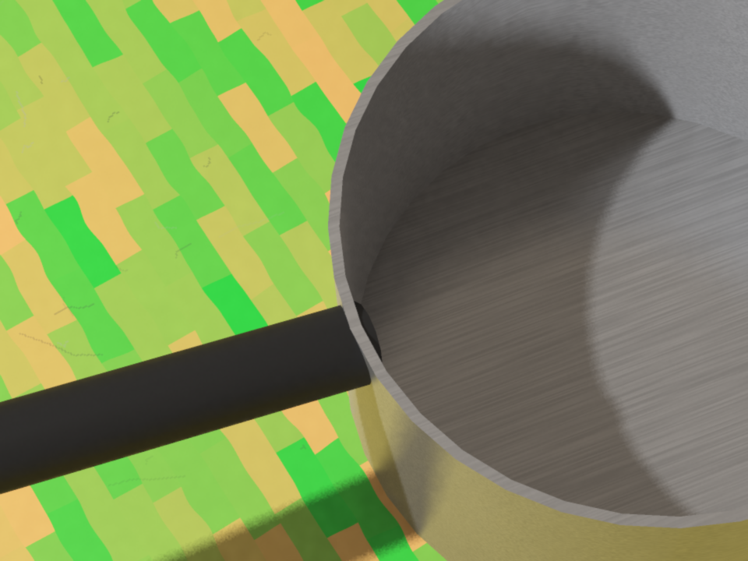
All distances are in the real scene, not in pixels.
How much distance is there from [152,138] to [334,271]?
143mm

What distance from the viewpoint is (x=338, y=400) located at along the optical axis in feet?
2.38

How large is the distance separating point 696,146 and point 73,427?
23.9cm

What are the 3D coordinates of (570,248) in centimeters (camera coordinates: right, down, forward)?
(5.9, -0.9, 73.9)

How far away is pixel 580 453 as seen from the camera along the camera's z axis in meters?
0.71

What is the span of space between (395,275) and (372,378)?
0.349ft

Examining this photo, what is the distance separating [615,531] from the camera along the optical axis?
0.61 metres

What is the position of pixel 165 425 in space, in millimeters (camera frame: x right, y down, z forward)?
(-52, 36, 615)

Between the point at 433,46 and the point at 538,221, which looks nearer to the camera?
the point at 433,46

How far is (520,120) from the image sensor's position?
751 mm

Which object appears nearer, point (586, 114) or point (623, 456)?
point (623, 456)

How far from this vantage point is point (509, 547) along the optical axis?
0.65 m

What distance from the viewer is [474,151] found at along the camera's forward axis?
752 mm

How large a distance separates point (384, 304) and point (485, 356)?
3.4cm

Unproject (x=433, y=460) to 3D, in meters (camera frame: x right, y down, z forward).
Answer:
(0.015, 0.046, 0.632)

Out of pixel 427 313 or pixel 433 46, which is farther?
pixel 427 313

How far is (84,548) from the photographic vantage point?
70.6cm

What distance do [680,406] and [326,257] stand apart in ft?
0.38

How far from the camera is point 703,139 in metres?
0.75

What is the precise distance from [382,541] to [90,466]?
12.0 centimetres

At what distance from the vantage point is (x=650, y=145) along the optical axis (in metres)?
0.75
